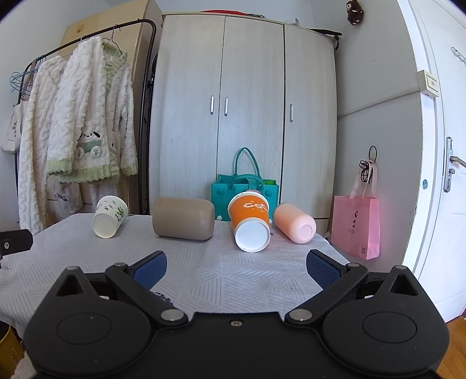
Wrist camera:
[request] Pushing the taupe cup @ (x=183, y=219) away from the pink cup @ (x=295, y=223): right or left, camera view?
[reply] Left.
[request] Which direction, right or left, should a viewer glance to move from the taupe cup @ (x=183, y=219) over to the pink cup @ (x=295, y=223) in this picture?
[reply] Right.
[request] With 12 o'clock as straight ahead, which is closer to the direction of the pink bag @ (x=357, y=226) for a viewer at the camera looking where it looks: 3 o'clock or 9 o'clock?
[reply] 3 o'clock.
